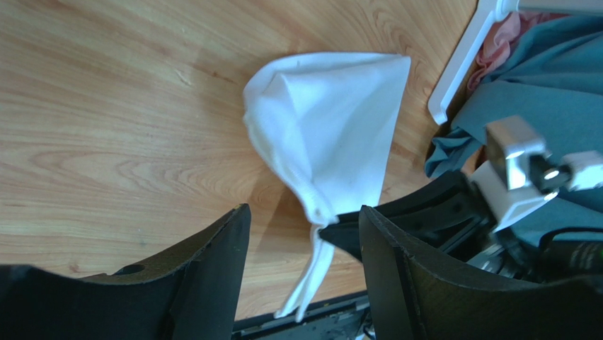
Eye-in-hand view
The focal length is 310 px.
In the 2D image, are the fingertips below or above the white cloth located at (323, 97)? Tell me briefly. The fingertips appear below the white cloth located at (323, 97) in the 2D image.
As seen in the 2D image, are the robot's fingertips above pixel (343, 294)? Yes.
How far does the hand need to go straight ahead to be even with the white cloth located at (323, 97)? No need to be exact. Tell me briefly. Roughly 0.16 m ahead of the tips.
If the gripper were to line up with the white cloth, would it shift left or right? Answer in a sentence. I'm going with right.
